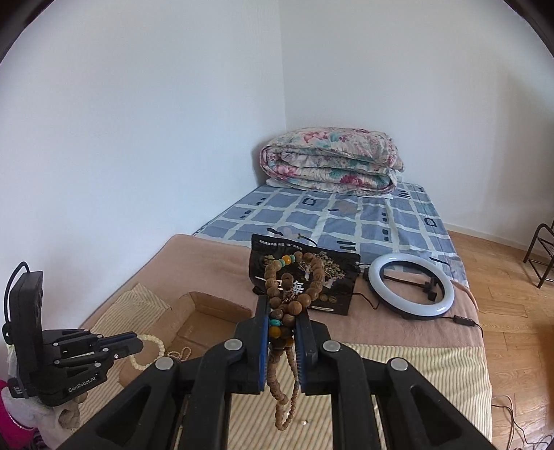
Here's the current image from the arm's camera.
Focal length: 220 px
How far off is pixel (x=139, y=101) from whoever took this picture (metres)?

I'd say 0.504 metres.

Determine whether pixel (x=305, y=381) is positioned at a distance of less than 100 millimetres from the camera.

Yes

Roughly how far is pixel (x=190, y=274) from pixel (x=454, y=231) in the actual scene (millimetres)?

Straight line: 1819 millimetres.

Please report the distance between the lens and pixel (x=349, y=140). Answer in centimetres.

Depth: 99.6 centimetres.

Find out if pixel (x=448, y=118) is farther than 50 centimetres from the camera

Yes

